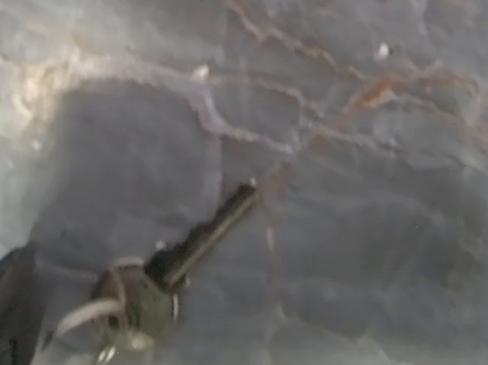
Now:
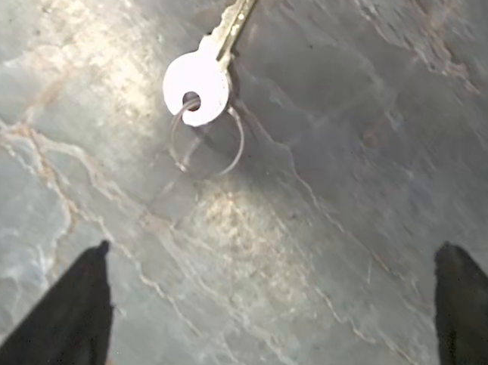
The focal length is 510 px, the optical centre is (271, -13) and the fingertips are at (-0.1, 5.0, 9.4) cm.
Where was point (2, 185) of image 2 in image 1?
out of view
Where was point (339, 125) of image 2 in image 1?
[413, 284]
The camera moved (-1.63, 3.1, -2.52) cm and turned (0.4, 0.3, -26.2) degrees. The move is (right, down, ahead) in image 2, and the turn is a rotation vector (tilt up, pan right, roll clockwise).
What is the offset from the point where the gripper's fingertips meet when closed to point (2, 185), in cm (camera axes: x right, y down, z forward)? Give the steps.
In image 1: out of view, so can't triangulate
Depth ≈ 12.8 cm
Right of the camera ≈ -6.8 cm
Down from the camera ≈ 4.7 cm
Offset = (right, down, depth) − fingertips = (-6.8, 4.7, 12.8) − (-0.1, 5.0, 9.4) = (-6.7, -0.3, 3.4) cm
Between the fingers? no
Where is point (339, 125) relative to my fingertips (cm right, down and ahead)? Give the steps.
In image 1: (413, 284)
Lens distortion: small
Without the rotation = (413, 284) rotated by (-0.4, -0.3, 26.2) degrees = (264, 320)
Parallax in y = 320 − 125 = 195 px
Pixels from centre = 320 − (-13) = 333 px
Depth = (focal length × move down − pixels from centre × move ahead) / parallax = (510 × 3.1 − 333 × (-2.52)) / 195 = (1581 − (-839.16)) / 195 = 2420.16 / 195 = 12.4 cm
Right of the camera ≈ 1.6 cm
Down from the camera ≈ 3.1 cm
Offset = (right, down, depth) − fingertips = (1.6, 3.1, 12.4) − (-0.1, 5.0, 9.4) = (1.7, -1.9, 3.0) cm
Between the fingers? no
